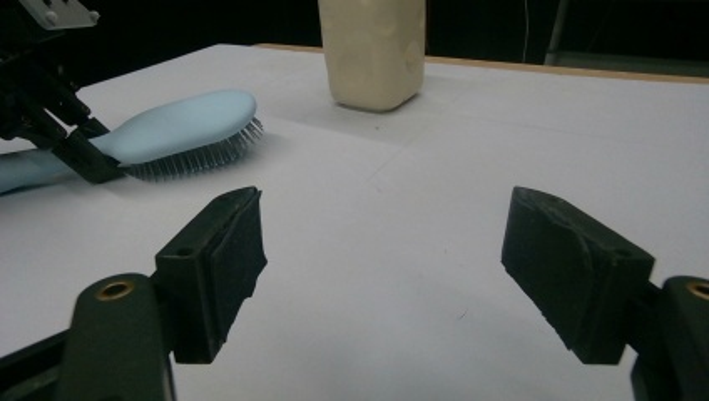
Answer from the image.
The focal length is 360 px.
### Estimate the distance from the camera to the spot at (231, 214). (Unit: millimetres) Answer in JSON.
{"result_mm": 84}

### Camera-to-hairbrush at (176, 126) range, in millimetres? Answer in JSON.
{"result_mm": 278}

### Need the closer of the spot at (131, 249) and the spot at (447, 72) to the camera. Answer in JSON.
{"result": "spot at (131, 249)"}

